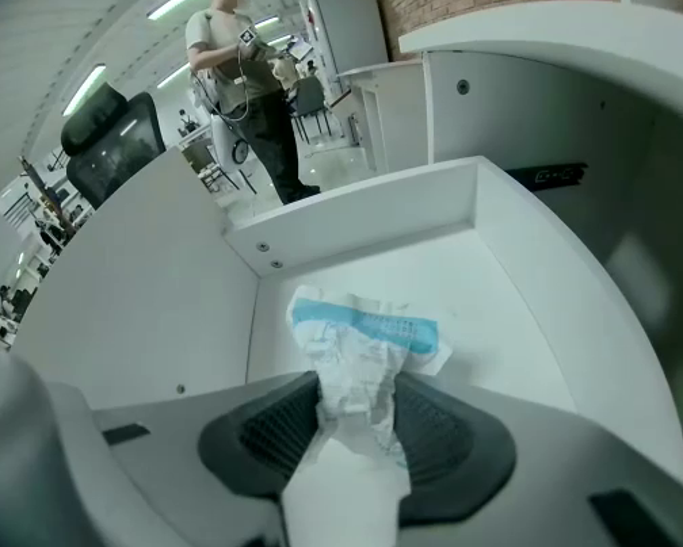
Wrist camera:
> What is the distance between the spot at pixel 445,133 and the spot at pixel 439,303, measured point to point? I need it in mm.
172 mm.
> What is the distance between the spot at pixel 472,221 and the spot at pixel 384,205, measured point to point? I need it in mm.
111 mm.
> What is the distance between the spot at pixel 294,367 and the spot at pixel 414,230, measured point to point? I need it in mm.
194 mm.
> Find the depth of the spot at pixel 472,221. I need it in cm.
21.1 cm.
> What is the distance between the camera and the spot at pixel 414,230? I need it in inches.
8.8 in.
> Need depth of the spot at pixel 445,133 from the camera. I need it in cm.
16.6 cm.
